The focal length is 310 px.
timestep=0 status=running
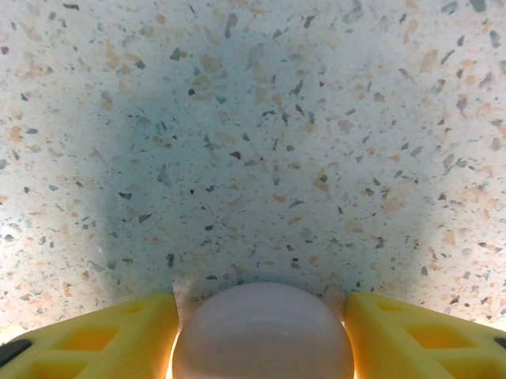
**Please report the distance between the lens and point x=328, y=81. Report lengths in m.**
0.072 m

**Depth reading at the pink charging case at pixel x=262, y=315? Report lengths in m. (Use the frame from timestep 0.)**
0.075 m

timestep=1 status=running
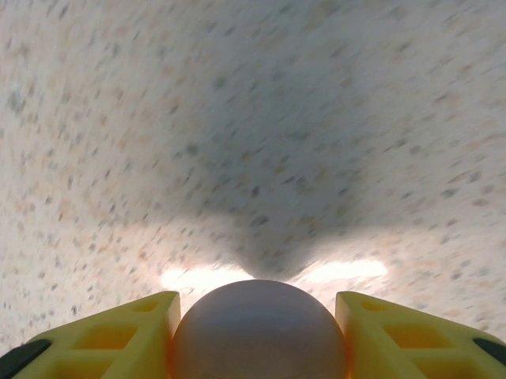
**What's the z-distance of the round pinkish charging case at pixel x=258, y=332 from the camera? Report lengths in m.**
0.074 m

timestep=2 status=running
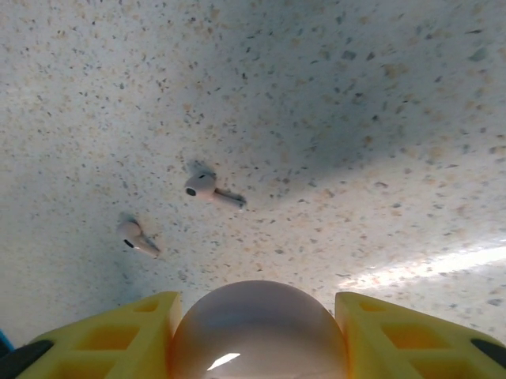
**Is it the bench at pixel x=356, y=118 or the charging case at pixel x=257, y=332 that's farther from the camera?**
the bench

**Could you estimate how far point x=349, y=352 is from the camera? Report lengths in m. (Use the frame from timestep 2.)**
0.079 m

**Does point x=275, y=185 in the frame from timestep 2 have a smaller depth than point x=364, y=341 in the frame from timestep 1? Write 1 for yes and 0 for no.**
0

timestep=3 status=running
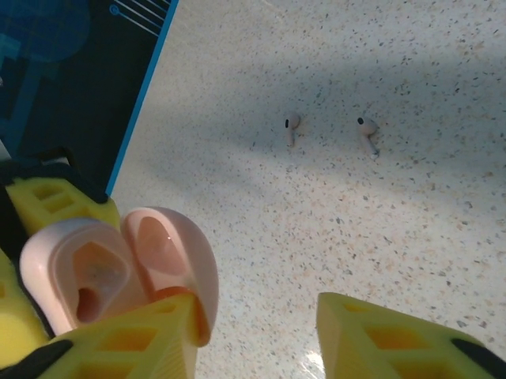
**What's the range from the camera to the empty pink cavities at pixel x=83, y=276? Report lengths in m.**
0.086 m

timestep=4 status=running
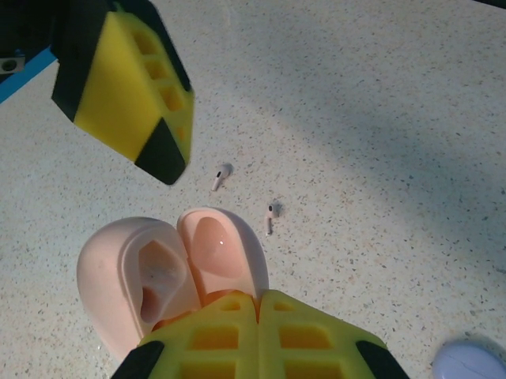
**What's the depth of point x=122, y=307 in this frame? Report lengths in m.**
0.075 m

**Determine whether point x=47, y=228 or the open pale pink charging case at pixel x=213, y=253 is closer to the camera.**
the open pale pink charging case at pixel x=213, y=253

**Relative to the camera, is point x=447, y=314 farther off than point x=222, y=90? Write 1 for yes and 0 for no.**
0

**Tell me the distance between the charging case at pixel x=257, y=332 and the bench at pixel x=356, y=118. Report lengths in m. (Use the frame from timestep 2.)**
0.087 m

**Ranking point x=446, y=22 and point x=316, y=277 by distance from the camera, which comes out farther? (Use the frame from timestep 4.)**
point x=446, y=22

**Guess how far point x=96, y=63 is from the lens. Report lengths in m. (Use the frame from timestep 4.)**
0.119 m

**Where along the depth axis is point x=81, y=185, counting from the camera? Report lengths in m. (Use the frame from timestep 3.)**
0.128 m

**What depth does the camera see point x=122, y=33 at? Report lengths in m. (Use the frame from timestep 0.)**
0.068 m

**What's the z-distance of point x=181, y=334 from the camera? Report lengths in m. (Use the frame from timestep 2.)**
0.080 m

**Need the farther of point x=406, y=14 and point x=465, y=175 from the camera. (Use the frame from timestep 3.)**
point x=406, y=14

